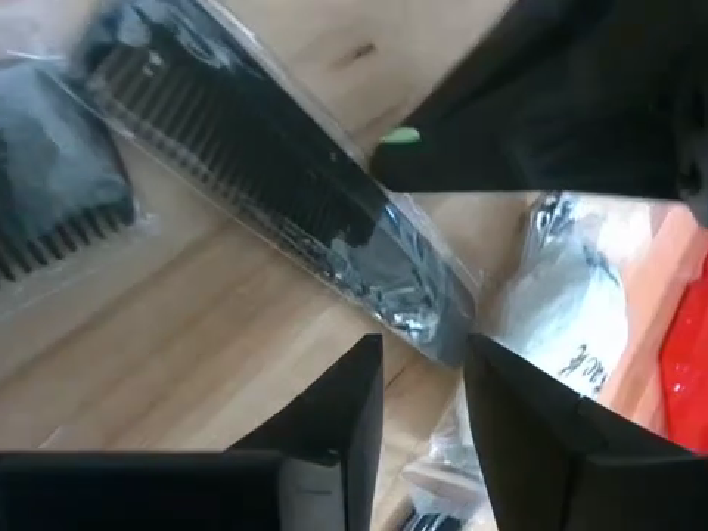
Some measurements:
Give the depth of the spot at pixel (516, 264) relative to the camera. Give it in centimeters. 17.5 cm.
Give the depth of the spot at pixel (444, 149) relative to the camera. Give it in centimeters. 12.3 cm.
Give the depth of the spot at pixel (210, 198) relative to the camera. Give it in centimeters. 10.0 cm.
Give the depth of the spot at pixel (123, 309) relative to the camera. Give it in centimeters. 9.1 cm.
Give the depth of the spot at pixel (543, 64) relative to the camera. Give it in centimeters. 10.5 cm.
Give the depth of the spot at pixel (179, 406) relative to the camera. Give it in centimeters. 9.9 cm.
